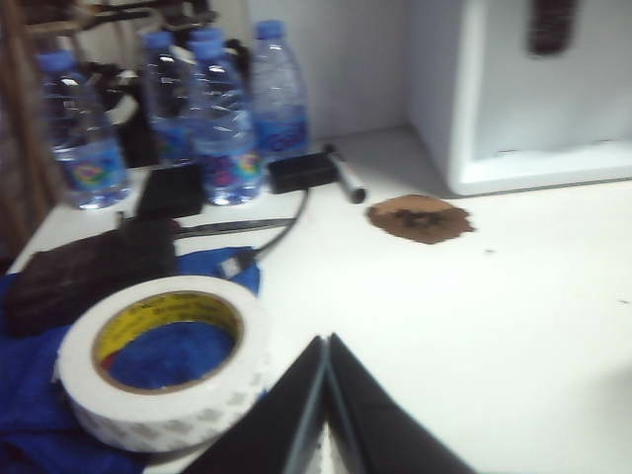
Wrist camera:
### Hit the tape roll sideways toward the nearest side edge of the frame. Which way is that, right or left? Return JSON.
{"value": "left"}

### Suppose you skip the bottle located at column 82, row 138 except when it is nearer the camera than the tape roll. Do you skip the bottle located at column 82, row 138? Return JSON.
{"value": "yes"}

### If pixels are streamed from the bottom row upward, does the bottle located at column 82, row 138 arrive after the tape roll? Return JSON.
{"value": "yes"}

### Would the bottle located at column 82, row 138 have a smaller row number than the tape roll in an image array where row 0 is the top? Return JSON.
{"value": "yes"}

